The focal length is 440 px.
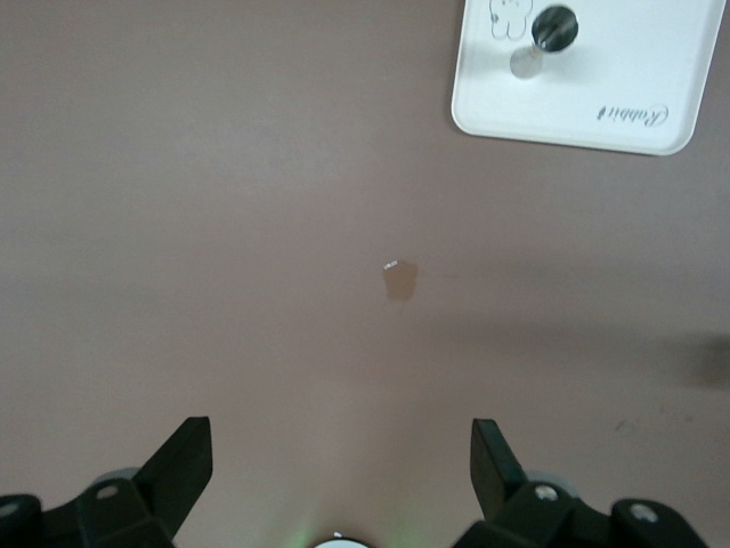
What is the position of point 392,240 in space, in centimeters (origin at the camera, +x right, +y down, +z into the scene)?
(3.4, -5.4, 62.3)

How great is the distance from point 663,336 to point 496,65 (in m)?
0.44

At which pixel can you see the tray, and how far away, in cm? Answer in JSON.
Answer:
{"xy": [639, 57], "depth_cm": 55.5}

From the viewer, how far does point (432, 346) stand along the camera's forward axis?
2.123 ft

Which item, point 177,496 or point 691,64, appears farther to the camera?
point 691,64

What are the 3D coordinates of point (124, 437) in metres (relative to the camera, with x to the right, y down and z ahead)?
(-0.396, 0.258, 0.712)

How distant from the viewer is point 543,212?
601 millimetres

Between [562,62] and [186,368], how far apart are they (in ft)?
2.25

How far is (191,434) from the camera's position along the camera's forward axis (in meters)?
0.14

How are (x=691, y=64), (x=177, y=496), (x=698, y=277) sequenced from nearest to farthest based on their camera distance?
(x=177, y=496) < (x=691, y=64) < (x=698, y=277)

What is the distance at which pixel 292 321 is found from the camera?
655mm

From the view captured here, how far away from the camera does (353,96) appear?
1.937ft

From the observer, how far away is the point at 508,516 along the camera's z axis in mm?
97

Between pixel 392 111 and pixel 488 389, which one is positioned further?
pixel 488 389

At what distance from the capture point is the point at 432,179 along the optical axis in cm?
60.4

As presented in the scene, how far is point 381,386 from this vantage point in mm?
664

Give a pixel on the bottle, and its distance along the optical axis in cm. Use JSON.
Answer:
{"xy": [554, 24], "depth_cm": 45.8}

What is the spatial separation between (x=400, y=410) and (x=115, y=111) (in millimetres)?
597

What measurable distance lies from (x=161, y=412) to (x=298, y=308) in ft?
0.94
